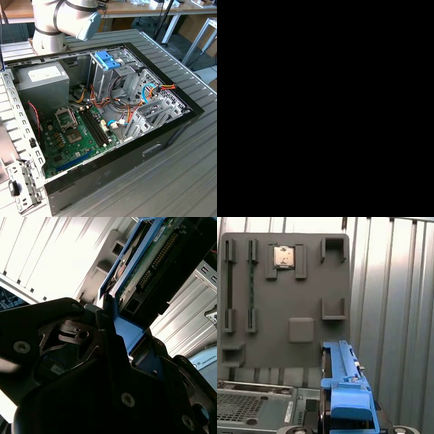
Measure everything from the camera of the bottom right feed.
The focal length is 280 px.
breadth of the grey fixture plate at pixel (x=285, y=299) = 8.0 inches.
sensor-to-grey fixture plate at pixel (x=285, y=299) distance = 18.1 inches.
